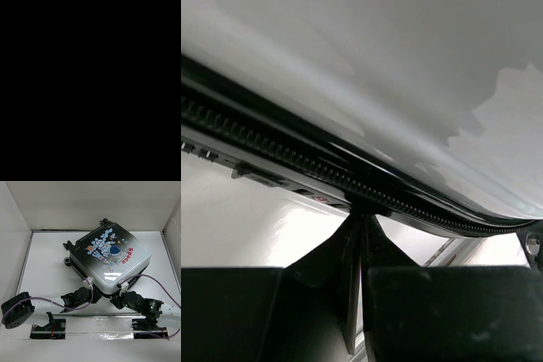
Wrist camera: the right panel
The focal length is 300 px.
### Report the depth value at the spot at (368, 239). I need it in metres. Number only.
0.104

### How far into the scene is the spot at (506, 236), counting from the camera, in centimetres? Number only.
31.1

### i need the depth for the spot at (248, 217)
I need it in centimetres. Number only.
17.4

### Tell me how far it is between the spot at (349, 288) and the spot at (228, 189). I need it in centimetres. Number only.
11.0

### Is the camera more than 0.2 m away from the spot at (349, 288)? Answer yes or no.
No.

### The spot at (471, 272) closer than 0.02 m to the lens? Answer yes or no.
No.

